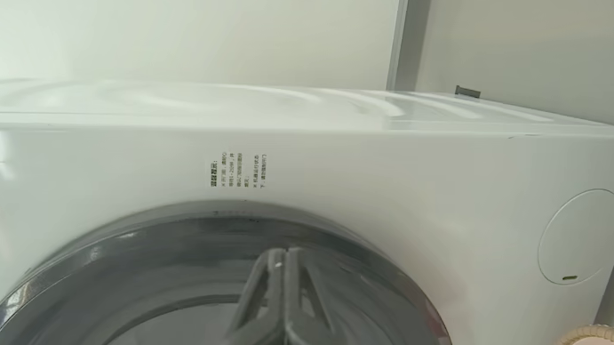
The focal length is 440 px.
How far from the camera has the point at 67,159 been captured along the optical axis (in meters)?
0.364

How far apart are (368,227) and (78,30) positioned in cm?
79.8

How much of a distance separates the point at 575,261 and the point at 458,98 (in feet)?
1.387

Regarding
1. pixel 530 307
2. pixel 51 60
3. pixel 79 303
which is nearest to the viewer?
pixel 79 303

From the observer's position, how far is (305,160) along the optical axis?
0.400 m

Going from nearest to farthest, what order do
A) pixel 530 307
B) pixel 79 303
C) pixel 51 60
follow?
pixel 79 303
pixel 530 307
pixel 51 60

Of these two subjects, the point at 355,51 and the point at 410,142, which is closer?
the point at 410,142

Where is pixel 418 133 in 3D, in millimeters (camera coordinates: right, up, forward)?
(102, 34, 417)

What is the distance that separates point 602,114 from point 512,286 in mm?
267

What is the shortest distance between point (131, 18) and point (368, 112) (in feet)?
2.105

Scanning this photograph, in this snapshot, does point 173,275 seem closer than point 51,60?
Yes

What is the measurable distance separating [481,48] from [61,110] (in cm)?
72.6

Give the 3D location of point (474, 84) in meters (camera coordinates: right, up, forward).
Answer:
(0.313, 0.162, 0.867)

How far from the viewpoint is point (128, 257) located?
36.1 centimetres

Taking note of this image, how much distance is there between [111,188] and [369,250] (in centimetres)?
23.0

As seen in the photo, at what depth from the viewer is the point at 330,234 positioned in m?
0.387

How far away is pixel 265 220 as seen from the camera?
1.233 feet

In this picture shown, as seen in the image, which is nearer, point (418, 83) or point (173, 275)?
point (173, 275)

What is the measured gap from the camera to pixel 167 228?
0.363m

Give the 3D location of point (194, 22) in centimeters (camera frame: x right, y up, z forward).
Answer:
(-23.2, 30.2, 96.9)

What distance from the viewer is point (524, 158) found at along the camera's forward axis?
1.447 feet

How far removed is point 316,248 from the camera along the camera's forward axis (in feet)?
1.266

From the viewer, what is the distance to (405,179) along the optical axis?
0.421 meters
